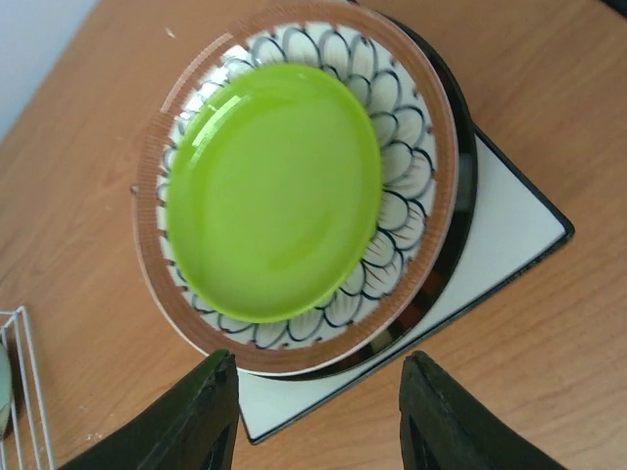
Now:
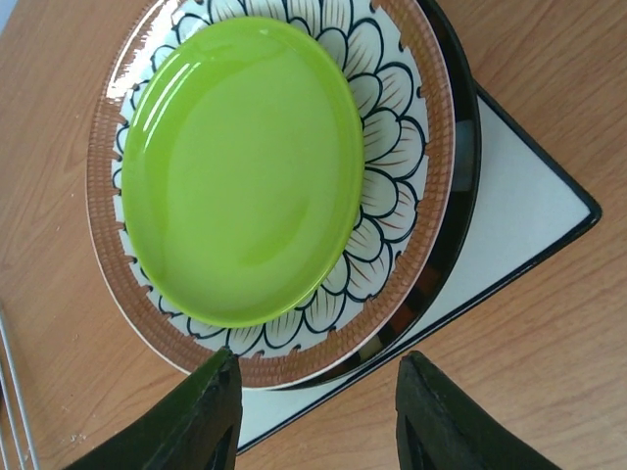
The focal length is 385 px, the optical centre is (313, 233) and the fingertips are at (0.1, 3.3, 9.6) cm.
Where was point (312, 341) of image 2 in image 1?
[331, 333]
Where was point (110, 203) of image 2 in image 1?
[153, 212]
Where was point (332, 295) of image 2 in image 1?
[350, 296]
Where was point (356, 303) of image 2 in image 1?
[371, 301]
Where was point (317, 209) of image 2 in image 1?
[339, 223]
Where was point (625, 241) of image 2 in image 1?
[596, 258]
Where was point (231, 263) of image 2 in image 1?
[259, 268]
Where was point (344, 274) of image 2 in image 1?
[361, 278]
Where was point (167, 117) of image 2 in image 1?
[213, 140]
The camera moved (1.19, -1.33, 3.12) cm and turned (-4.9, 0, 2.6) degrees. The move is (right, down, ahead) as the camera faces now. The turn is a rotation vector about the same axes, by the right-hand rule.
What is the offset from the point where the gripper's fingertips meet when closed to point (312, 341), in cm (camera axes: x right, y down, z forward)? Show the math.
Same point in image 1: (331, 333)
Lens distortion: small
Corrected for the turn = (331, 333) rotated by (4.9, 0, -2.6) degrees = (334, 298)
Shift in y = 298 - 341 = -43 px
Pixels from centre = 298 - 233 = 65 px
Depth = (focal length * move down - pixels from centre * move ahead) / shift = (385 * (-1.33) - 65 * 3.12) / (-43) = (-512.05 - 202.8) / (-43) = -714.85 / (-43) = 16.6 cm
Right of the camera = (x - centre x) * depth / focal length = (312 - 313) * 16.6 / 385 = 0.0 cm
Down from the camera = (y - centre y) * depth / focal length = (341 - 233) * 16.6 / 385 = 4.7 cm
From the fingertips = (right, down, depth) - fingertips = (0.0, 4.7, 16.6) - (0.1, 3.3, 9.6) = (-0.1, 1.4, 7.0) cm
Between the fingers? no
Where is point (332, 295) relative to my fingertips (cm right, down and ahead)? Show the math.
Same point in image 1: (350, 296)
Lens distortion: small
Corrected for the turn = (350, 296) rotated by (4.9, 0, -2.6) degrees = (352, 261)
Shift in y = 261 - 295 = -34 px
Pixels from centre = 261 - 233 = 28 px
Depth = (focal length * move down - pixels from centre * move ahead) / shift = (385 * (-1.33) - 28 * 3.12) / (-34) = (-512.05 - 87.36) / (-34) = -599.41 / (-34) = 17.6 cm
Right of the camera = (x - centre x) * depth / focal length = (332 - 313) * 17.6 / 385 = 0.9 cm
Down from the camera = (y - centre y) * depth / focal length = (295 - 233) * 17.6 / 385 = 2.8 cm
From the fingertips = (right, down, depth) - fingertips = (0.9, 2.8, 17.6) - (0.1, 3.3, 9.6) = (0.8, -0.5, 8.0) cm
Between the fingers? no
